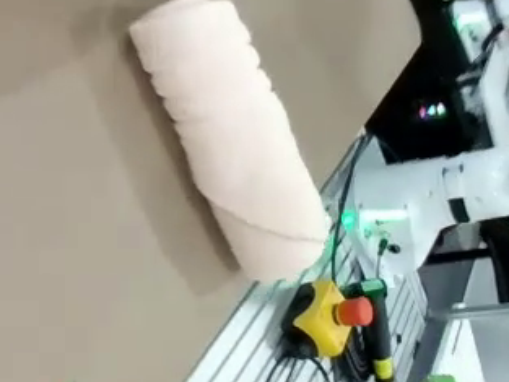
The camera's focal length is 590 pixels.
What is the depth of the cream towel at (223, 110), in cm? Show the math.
Actual size ≈ 21.2 cm
Edge pixels: (174, 0), (297, 274)
Size in pixels = √((297 - 174)² + (274 - 0)²) = 300 px
Distance = focal length · actual size / size in pixels = 590 · 21.2 / 300 = 41.7 cm
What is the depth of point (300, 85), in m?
0.581
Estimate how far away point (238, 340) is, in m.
0.675
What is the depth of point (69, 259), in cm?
33.6
